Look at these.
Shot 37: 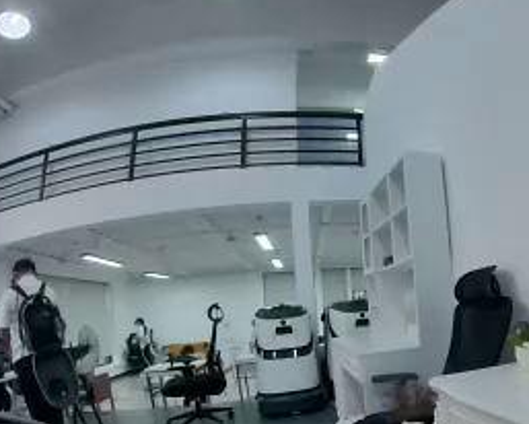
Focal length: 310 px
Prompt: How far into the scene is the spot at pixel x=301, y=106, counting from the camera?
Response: 4.61 m

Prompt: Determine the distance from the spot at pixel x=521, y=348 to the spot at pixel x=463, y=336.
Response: 0.47 m

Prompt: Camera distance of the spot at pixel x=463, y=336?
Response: 1.11 m

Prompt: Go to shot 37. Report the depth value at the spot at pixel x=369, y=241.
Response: 2.38 m

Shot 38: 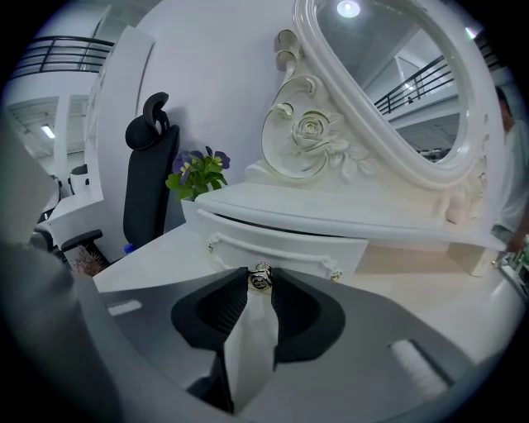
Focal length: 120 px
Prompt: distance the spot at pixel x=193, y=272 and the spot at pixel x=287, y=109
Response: 0.28 m

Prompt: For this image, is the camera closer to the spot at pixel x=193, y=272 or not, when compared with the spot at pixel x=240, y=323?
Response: no

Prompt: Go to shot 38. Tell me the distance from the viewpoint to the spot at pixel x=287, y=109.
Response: 0.17 m

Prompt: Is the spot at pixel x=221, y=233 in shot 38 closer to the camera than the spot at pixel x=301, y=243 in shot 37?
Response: yes

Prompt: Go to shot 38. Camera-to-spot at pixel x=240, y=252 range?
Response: 0.11 m

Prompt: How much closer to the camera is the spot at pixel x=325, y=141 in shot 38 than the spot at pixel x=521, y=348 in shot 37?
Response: 0.51 m

